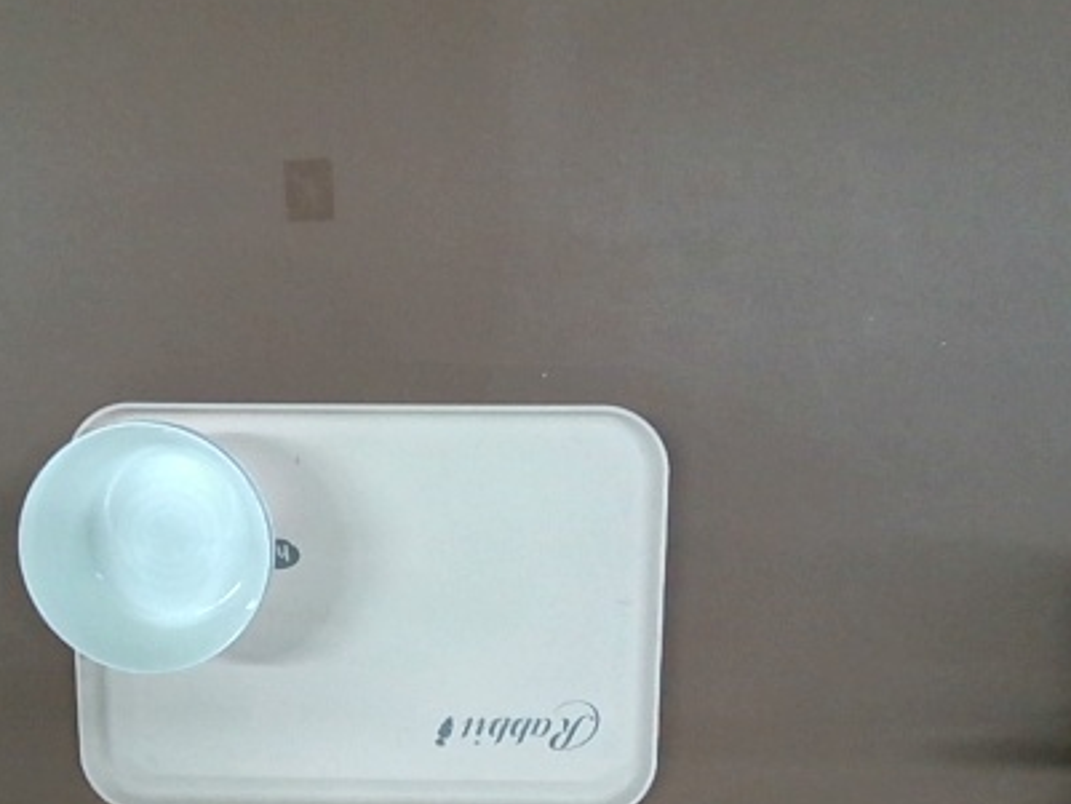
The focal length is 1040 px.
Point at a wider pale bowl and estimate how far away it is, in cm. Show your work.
Position in the image: (148, 538)
Edges: (20, 547), (273, 547)
Apparent span = 273 - 20 = 253 px
Actual span ≈ 11.9 cm
Distance from the camera = focal length × actual span / apparent span = 1040 × 11.9 / 253 = 48.9 cm
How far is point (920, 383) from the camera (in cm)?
52.3
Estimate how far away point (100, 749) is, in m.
0.562
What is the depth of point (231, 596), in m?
0.521
